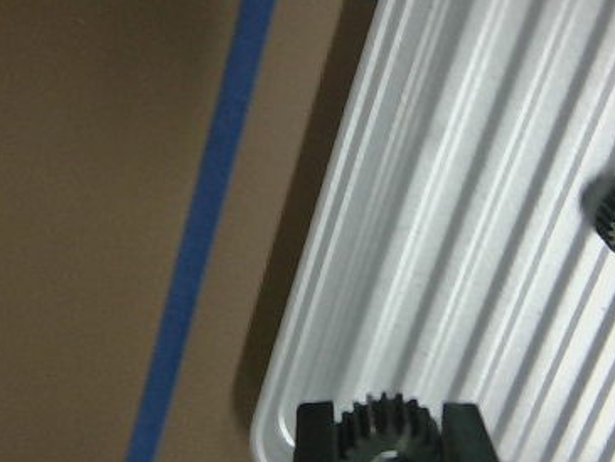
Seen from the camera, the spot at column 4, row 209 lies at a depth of twenty-five centimetres.
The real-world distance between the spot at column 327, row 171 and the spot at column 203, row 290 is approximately six centimetres.
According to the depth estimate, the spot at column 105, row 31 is twenty-three centimetres from the camera.
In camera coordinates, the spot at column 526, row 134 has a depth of twenty-four centimetres.
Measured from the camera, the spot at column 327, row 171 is twenty-four centimetres away.
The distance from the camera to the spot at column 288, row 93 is twenty-four centimetres.
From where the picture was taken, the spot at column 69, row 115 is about twenty-four centimetres away.
